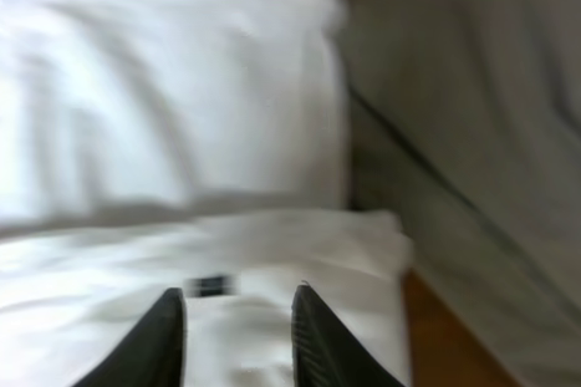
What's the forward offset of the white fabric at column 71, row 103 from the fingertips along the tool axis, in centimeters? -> 13.8cm from the fingertips.
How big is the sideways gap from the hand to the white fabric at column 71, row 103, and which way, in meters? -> Something like 0.090m to the left.
